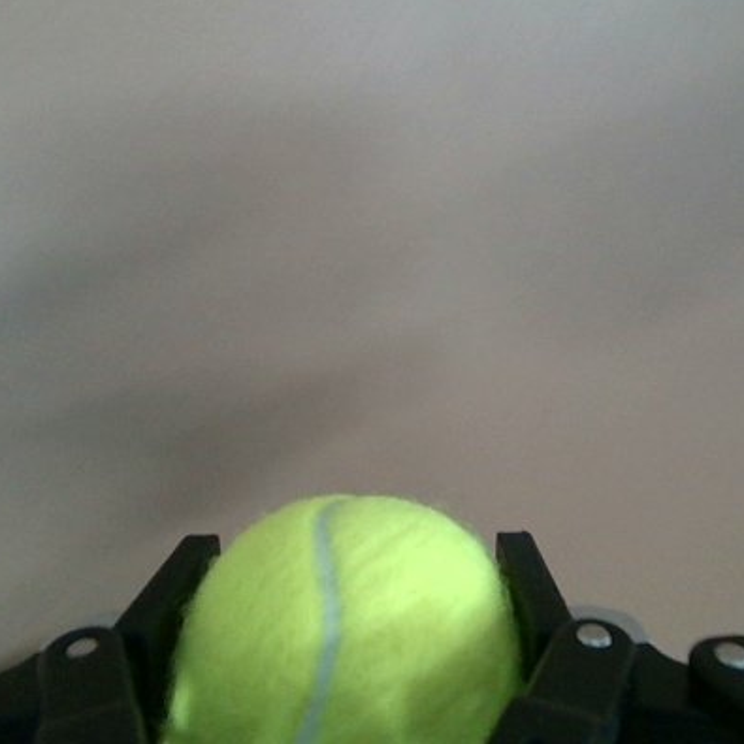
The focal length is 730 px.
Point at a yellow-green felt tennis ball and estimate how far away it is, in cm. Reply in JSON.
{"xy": [353, 622], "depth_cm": 9.8}
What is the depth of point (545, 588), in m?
0.128
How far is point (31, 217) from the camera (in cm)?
27.9
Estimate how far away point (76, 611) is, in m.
0.331
